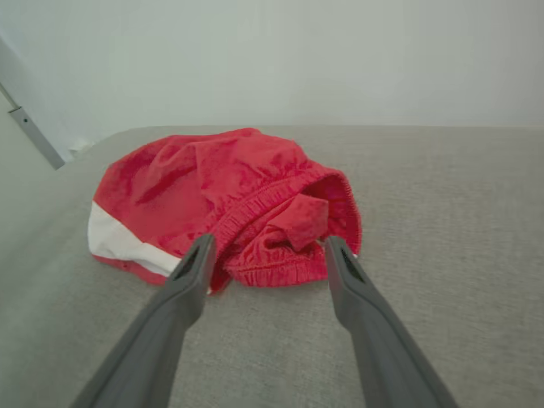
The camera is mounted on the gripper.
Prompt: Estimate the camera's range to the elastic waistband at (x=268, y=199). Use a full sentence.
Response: The z-distance from the camera to the elastic waistband at (x=268, y=199) is 190 mm.

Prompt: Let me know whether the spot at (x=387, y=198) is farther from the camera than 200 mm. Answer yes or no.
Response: Yes

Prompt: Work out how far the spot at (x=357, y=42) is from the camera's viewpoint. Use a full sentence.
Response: The camera sees the spot at (x=357, y=42) at a depth of 532 mm.

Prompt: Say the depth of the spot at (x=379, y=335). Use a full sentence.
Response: From the viewpoint of this photo, the spot at (x=379, y=335) is 66 mm away.

